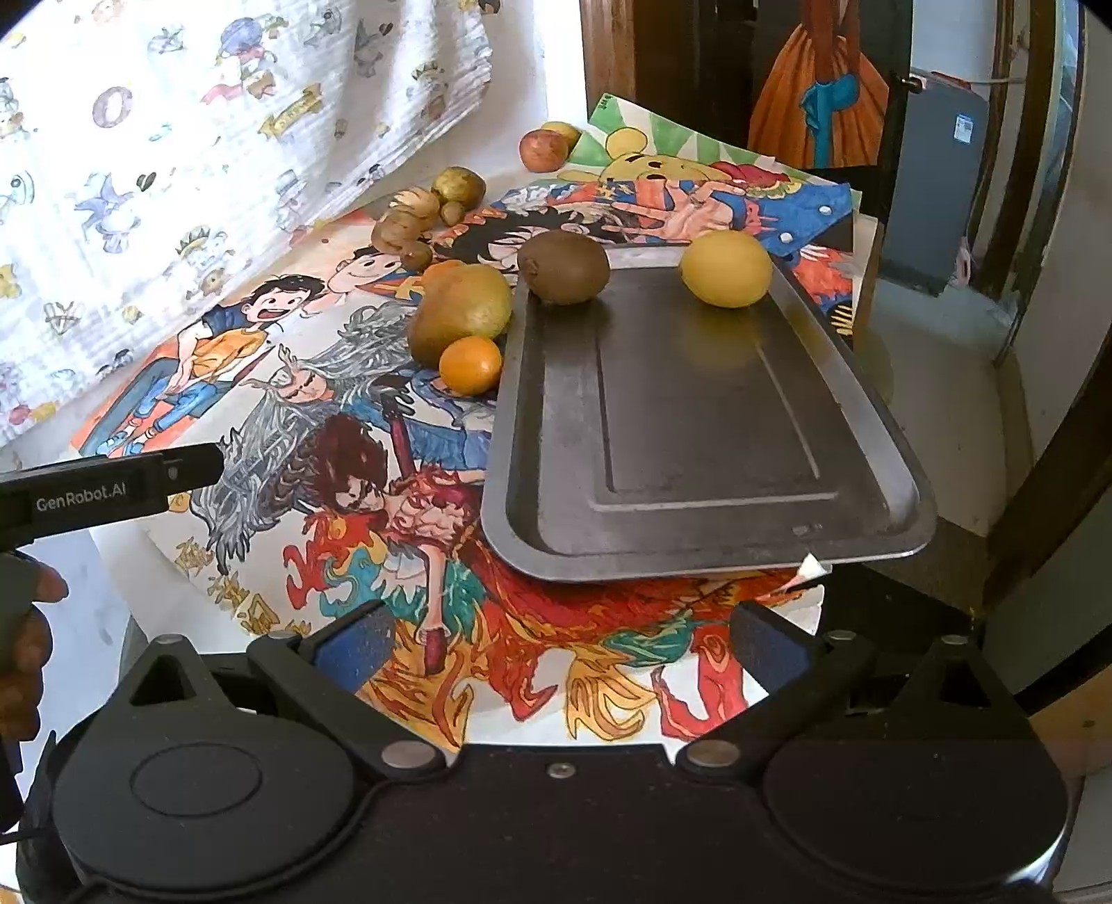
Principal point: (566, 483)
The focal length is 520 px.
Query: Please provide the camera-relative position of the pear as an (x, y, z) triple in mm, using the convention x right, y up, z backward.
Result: (-58, 95, -282)
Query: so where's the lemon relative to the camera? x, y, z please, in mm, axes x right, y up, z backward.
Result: (104, 135, -301)
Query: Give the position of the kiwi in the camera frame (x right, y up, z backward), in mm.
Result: (0, 137, -316)
